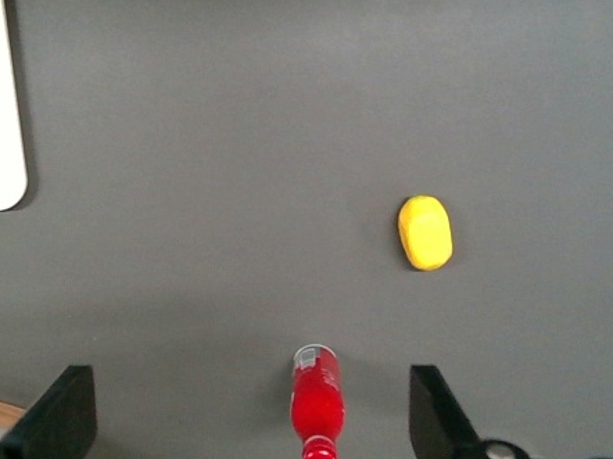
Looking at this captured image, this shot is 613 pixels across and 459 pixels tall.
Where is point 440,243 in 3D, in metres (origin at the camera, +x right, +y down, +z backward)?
(0.142, 0.014, -0.579)

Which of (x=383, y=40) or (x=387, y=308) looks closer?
(x=383, y=40)

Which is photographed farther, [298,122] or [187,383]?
[187,383]

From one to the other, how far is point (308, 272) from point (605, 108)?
0.38 meters

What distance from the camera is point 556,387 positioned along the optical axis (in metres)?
0.65

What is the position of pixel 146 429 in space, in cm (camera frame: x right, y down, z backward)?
(-19.1, 23.7, -64.2)

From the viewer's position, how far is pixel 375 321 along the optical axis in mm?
629

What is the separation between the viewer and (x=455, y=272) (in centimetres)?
62.2

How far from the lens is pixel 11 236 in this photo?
0.60 m

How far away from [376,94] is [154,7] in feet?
0.85

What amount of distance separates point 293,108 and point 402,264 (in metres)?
0.21

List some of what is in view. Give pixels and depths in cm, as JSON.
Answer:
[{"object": "coke bottle", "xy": [318, 405], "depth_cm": 50.5}]

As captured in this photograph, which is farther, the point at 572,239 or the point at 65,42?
the point at 572,239

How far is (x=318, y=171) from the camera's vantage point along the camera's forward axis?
59.6 cm

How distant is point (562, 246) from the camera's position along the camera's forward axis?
2.038 feet

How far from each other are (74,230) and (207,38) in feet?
0.87

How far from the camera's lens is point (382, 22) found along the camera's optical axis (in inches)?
22.45

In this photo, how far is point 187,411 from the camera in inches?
25.19
